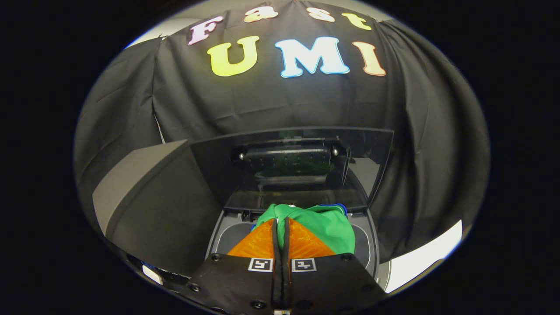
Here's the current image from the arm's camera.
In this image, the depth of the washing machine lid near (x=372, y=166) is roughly 0.215m.
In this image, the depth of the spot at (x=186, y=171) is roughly 0.248m.
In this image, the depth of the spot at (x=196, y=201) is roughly 0.263m.
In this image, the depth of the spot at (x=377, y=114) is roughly 0.670m.
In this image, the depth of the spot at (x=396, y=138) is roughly 0.705m.
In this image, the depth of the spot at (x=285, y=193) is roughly 0.272m.
